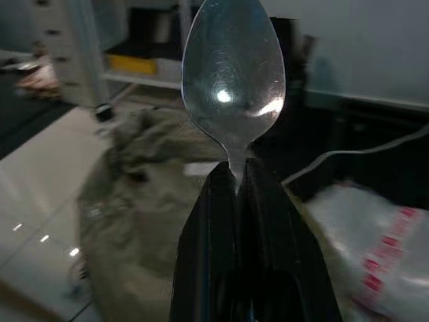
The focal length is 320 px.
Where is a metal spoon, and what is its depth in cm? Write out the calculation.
Position in the image: (232, 74)
Endpoints: (181, 82), (285, 82)
Span in pixels = 285 - 181 = 104 px
Real span ~ 4.1 cm
Distance from the camera = focal length * real span / span in pixels = 320 * 4.1 / 104 = 12.6 cm
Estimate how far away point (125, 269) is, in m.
0.57
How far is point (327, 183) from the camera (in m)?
0.98
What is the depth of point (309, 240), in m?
0.07
